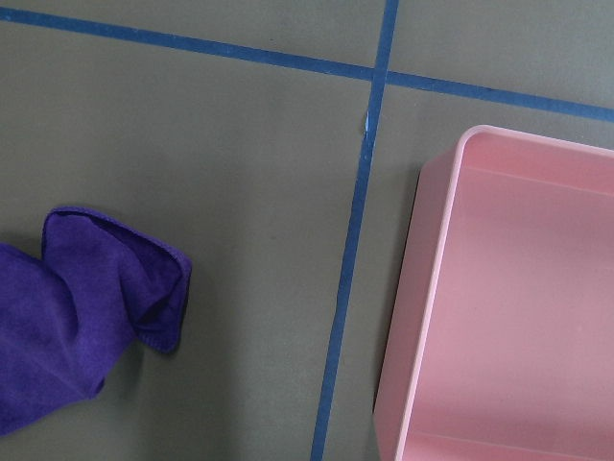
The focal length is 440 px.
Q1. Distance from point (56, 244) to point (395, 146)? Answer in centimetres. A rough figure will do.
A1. I get 27 centimetres.

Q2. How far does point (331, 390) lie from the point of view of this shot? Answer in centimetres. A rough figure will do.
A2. About 36 centimetres.

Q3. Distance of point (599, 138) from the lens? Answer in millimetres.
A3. I'd estimate 355 millimetres.

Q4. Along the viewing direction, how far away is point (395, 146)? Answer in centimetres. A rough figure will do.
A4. Roughly 35 centimetres from the viewpoint.

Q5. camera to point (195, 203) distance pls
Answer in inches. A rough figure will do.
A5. Maybe 14 inches.

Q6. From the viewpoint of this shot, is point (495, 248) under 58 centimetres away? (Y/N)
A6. Y

